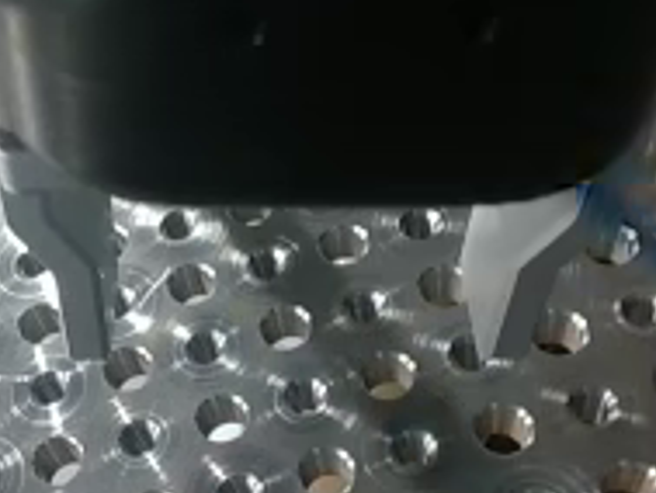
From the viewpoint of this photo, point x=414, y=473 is 16.5 centimetres away.
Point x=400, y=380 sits 17.7 centimetres from the camera.
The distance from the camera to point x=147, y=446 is 17.5 centimetres.
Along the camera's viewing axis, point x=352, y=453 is 16.7 centimetres out.
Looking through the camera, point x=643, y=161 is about 19.6 centimetres away.
